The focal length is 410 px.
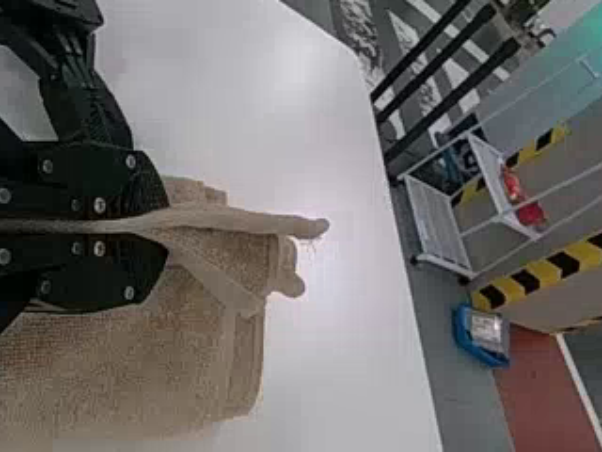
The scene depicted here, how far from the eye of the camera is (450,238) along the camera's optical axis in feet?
7.37

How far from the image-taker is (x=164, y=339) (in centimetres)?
29.7

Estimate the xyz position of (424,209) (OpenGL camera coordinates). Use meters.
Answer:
(0.687, 0.090, -2.266)

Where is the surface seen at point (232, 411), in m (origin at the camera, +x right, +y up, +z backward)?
(-0.051, -0.137, -0.301)

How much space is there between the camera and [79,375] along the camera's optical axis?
259mm

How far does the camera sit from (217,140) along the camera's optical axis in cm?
45.4

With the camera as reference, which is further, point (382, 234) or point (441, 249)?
point (441, 249)

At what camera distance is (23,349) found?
248 millimetres

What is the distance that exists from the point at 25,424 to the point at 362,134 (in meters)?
0.54

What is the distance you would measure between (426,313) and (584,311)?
0.99 metres

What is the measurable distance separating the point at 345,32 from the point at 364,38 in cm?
27.0

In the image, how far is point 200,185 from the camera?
1.244 feet

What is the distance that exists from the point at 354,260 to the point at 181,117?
0.818 feet

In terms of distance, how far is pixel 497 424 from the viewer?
185.5 cm

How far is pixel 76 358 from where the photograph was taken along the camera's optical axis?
26.2 centimetres

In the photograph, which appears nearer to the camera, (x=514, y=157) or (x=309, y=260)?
(x=309, y=260)

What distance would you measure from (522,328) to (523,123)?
1.20 meters

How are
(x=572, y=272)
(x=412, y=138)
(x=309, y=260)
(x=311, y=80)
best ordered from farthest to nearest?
(x=412, y=138) → (x=572, y=272) → (x=311, y=80) → (x=309, y=260)

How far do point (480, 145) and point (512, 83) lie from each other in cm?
66.6

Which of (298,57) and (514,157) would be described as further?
(514,157)

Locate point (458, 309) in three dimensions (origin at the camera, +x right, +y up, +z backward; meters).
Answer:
(0.774, -0.412, -1.998)

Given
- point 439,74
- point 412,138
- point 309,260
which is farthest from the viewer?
point 439,74

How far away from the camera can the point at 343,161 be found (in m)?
0.57
